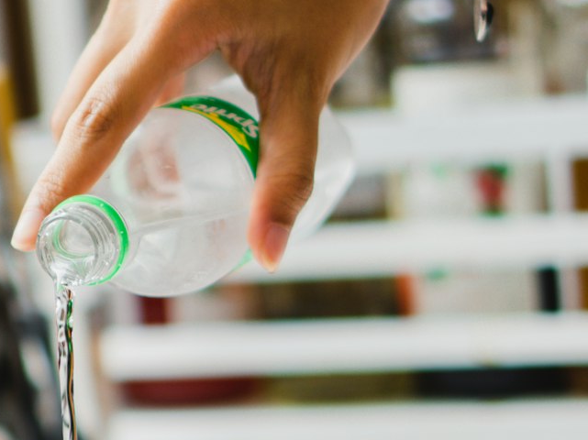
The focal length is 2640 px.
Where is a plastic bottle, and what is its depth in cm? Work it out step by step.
Location: (181, 201)
Edges: (43, 263), (343, 129)
Size in the image = √((343 − 43)² + (263 − 129)²) = 329 px
True size ≈ 9.6 cm
Depth = focal length × true size ÷ size in the image = 2640 × 9.6 ÷ 329 = 77.0 cm
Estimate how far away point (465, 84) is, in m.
1.039
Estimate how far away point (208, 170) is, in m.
0.772
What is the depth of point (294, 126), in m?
0.698
